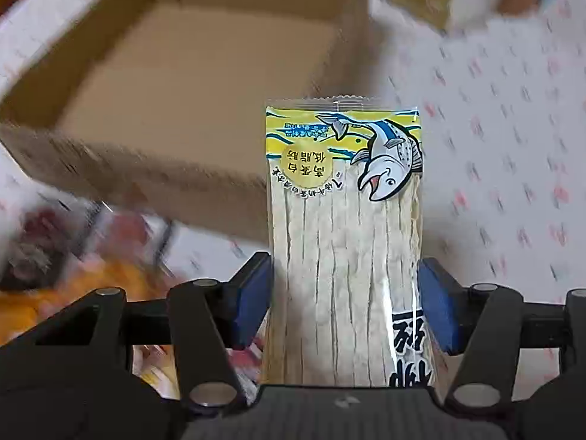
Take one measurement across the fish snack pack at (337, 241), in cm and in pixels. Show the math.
True size ~ 5.0 cm
Edges: (270, 241), (420, 243)
Apparent size = sqrt((420 - 270)**2 + (243 - 241)**2) = 150 px
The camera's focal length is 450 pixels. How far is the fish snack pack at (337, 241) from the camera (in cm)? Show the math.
Depth = focal length * true size / apparent size = 450 * 5.0 / 150 = 15.0 cm
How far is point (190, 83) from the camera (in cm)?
37.6
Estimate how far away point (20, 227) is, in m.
0.297
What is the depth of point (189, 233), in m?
0.303
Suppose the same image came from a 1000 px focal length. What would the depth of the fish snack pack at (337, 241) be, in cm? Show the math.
Depth = focal length * true size / apparent size = 1000 * 5.0 / 150 = 33.3 cm
